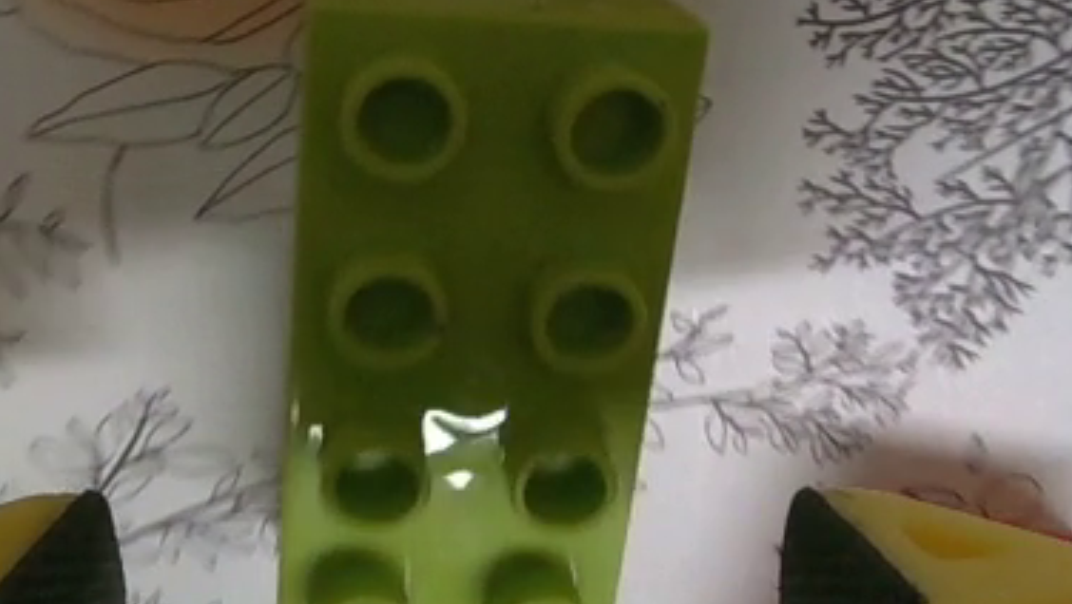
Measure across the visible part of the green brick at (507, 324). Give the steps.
Real size: about 2.9 cm
Edges: (291, 313), (653, 333)
Size in the image = sqrt((653 - 291)^2 + (333 - 313)^2) = 363 px
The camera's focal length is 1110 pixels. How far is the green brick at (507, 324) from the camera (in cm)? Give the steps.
Distance from the camera = focal length * real size / size in the image = 1110 * 2.9 / 363 = 8.9 cm
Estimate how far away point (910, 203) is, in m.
0.114
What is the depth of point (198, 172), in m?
0.106
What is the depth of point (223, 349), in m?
0.113
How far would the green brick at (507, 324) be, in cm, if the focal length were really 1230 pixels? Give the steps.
Distance from the camera = focal length * real size / size in the image = 1230 * 2.9 / 363 = 9.8 cm
